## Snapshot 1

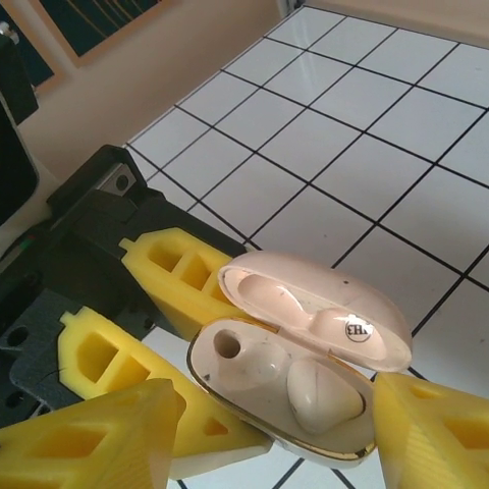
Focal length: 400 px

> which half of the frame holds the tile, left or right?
right
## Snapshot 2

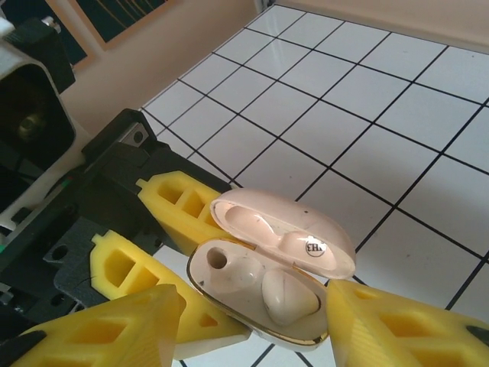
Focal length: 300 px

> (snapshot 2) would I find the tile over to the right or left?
right
